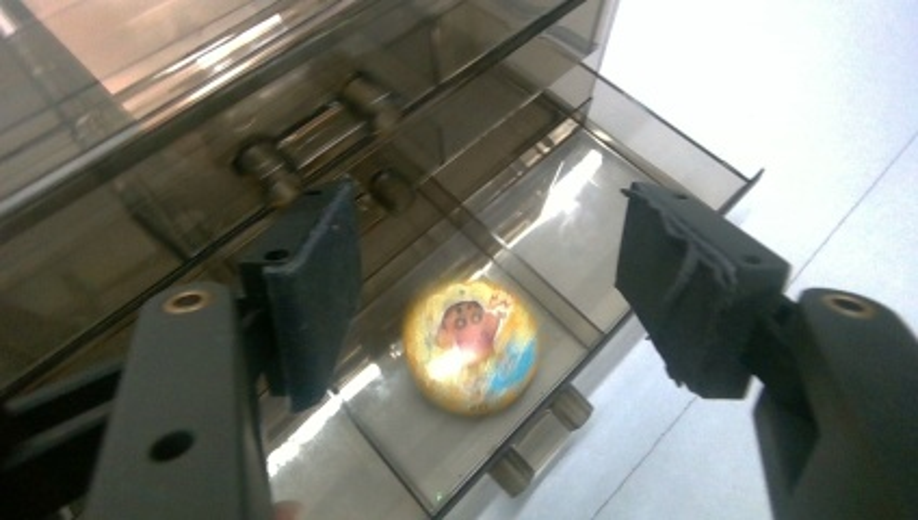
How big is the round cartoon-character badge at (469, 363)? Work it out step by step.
Actual span ≈ 4.1 cm
Edges: (469, 282), (469, 412)
Apparent span = 412 - 282 = 130 px
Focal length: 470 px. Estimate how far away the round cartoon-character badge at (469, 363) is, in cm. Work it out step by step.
Depth = focal length × actual span / apparent span = 470 × 4.1 / 130 = 14.8 cm
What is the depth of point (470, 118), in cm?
13.9
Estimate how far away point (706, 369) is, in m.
0.078
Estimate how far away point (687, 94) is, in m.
0.209
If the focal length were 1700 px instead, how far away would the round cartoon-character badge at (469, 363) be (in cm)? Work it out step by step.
Depth = focal length × actual span / apparent span = 1700 × 4.1 / 130 = 53.6 cm
